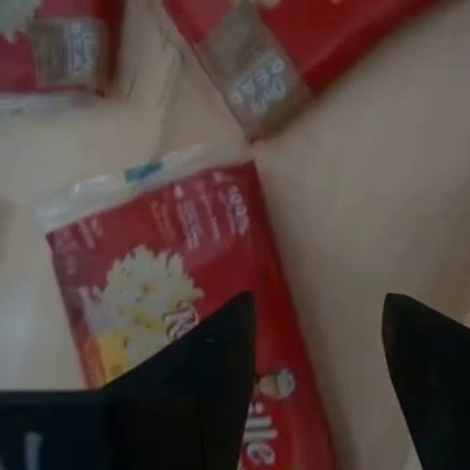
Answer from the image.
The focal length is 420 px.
Say the red popcorn bag at <159, 239> is blown rightward. Does it drift toward the edge or the middle of the image? the middle
When adding a border on one side to centre the red popcorn bag at <159, 239>, which side gets the border, left or right? left
Is more or less of the falling popcorn bag at <29, 47> found on the photo's right half than on its left half? less
